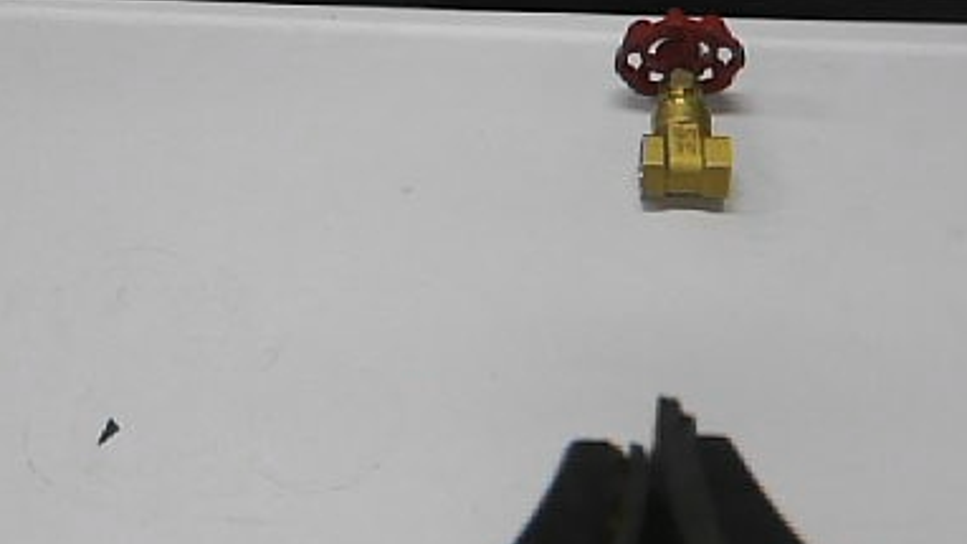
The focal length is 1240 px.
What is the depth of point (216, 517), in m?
0.377
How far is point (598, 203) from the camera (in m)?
0.478
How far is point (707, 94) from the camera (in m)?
0.526
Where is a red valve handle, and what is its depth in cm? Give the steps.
Position in the image: (669, 44)
Endpoints: (615, 53), (742, 48)
Size in the image = √((742 − 615)² + (53 − 48)²) = 127 px
Actual size ≈ 5.1 cm
Distance from the camera = focal length × actual size ÷ size in the image = 1240 × 5.1 ÷ 127 = 49.8 cm
